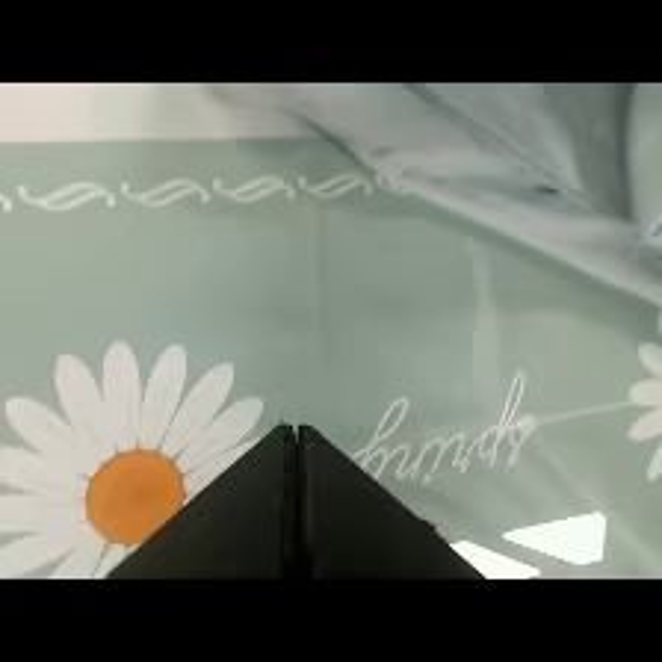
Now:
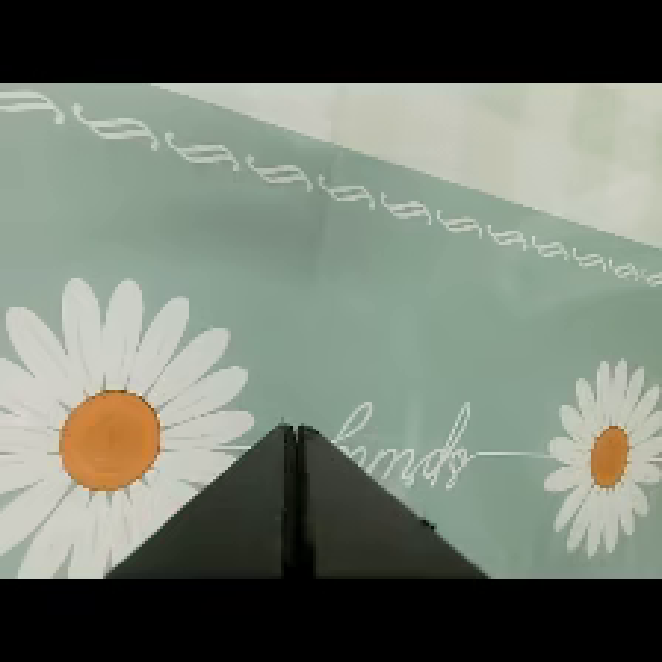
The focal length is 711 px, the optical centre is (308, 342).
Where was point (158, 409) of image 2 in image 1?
[175, 458]
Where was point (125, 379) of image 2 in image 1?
[135, 438]
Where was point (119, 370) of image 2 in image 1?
[127, 431]
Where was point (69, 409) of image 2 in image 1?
[88, 478]
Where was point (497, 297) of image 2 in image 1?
[539, 250]
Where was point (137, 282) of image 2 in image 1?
[126, 342]
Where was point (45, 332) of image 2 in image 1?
[45, 413]
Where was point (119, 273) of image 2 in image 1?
[104, 338]
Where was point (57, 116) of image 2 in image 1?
[5, 204]
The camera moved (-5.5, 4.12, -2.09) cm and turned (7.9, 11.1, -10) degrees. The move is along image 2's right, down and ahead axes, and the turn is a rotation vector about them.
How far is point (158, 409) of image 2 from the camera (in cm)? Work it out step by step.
Match in image 1: (175, 458)
Lens distortion: small
Without the rotation = (175, 458) rotated by (-7.9, -11.1, 10) degrees = (-11, 532)
Parallax in x = -11 - 158 = -169 px
Pixels from centre = -11 - 308 = -319 px
Depth = (focal length * move right - pixels from centre * move ahead) / parallax = (711 * (-5.5) - (-319) * (-2.09)) / (-169) = (-3910.5 - 666.71) / (-169) = -4577.21 / (-169) = 27.1 cm
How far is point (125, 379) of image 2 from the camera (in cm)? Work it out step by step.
Match in image 1: (135, 438)
Lens distortion: small
Without the rotation = (135, 438) rotated by (-7.9, -11.1, 10) degrees = (-52, 503)
Parallax in x = -52 - 125 = -177 px
Pixels from centre = -52 - 308 = -360 px
Depth = (focal length * move right - pixels from centre * move ahead) / parallax = (711 * (-5.5) - (-360) * (-2.09)) / (-177) = (-3910.5 - 752.4) / (-177) = -4662.9 / (-177) = 26.3 cm
